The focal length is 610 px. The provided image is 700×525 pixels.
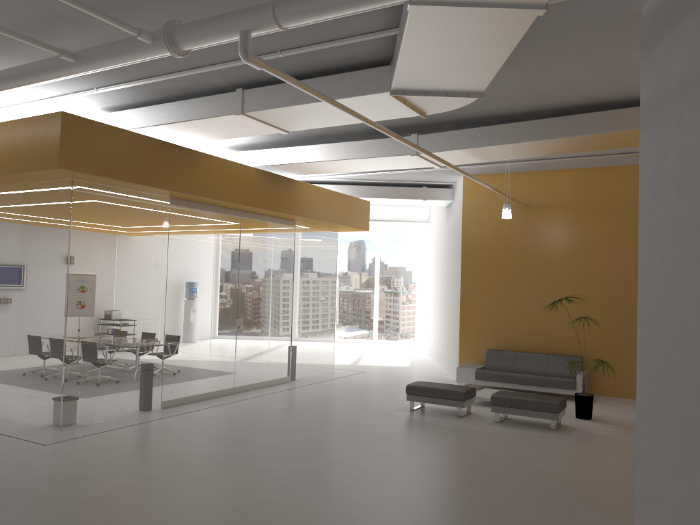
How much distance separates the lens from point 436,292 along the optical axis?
16778mm

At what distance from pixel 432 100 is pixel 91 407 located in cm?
602

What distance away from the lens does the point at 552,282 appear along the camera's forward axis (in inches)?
487

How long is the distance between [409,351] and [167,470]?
13.3m

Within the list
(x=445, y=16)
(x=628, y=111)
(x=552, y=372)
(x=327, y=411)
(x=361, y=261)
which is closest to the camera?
(x=445, y=16)

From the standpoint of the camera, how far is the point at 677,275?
462 cm

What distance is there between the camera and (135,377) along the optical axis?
29.2 ft

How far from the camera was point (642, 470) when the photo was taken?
507cm

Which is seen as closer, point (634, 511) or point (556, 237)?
point (634, 511)

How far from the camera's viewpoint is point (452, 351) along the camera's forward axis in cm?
1400

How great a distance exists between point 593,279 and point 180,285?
7.86 metres

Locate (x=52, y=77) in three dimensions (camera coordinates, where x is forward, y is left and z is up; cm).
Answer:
(603, 296, 184)

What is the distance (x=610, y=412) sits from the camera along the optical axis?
33.4ft

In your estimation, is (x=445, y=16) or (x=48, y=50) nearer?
(x=445, y=16)

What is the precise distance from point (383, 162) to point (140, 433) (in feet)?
17.8

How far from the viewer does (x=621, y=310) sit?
11.7 metres

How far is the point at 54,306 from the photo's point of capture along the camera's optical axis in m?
8.02

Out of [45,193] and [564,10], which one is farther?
[45,193]

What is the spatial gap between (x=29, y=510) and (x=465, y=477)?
4.14 metres

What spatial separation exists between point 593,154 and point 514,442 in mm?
5749

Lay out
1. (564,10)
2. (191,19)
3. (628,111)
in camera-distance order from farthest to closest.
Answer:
(628,111), (191,19), (564,10)

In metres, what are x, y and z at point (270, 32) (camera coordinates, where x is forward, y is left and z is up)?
(5.94, 0.78, 2.25)

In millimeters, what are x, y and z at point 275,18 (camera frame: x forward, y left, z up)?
(4604, 563, 1856)
